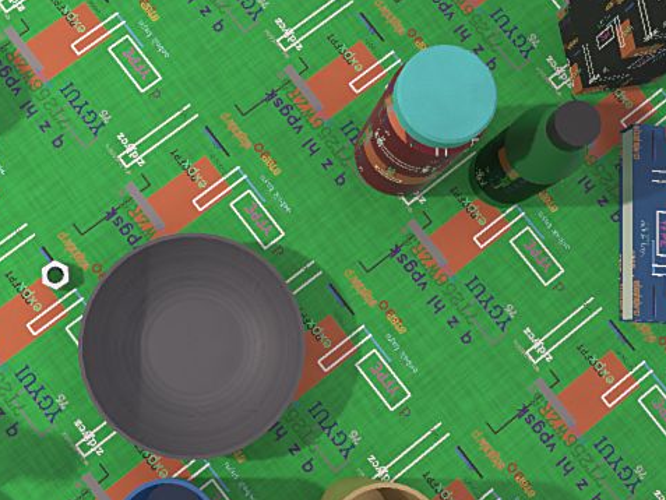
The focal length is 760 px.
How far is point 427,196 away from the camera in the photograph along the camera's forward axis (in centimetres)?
61.7

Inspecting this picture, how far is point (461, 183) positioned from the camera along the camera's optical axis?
0.623 metres

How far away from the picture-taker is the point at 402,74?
1.573ft

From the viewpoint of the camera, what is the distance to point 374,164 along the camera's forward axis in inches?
22.15

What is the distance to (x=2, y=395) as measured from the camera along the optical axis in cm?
54.4

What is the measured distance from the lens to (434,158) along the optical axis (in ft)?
1.647

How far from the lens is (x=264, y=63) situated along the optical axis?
61.4cm

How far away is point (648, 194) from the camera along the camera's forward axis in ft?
2.041

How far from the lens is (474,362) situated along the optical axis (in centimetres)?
60.2

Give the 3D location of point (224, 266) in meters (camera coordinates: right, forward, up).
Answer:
(-0.082, 0.564, -0.012)

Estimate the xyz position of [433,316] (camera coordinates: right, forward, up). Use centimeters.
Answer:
(7.7, 60.3, -5.2)
